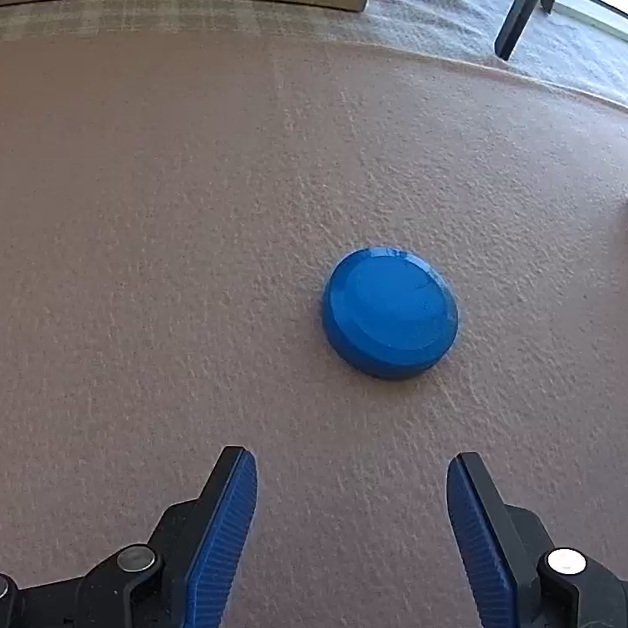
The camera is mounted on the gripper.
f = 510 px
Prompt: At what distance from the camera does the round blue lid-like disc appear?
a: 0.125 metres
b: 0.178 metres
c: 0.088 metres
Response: b

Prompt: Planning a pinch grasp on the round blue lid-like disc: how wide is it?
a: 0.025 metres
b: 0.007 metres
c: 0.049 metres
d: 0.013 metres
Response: c

